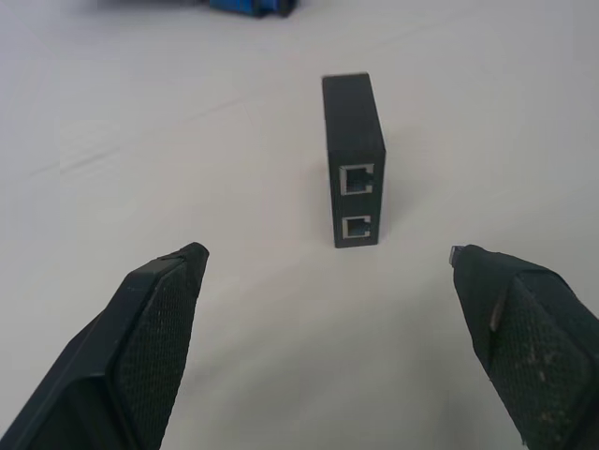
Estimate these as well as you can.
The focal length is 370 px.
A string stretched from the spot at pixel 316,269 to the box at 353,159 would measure 5.3 cm.
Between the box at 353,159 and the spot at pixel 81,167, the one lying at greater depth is the spot at pixel 81,167.
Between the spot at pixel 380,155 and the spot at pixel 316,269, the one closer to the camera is the spot at pixel 380,155.
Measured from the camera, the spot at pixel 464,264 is 9.5 cm away.
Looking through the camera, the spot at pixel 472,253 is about 9.1 cm away.
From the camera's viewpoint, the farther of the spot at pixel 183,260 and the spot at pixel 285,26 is the spot at pixel 285,26.
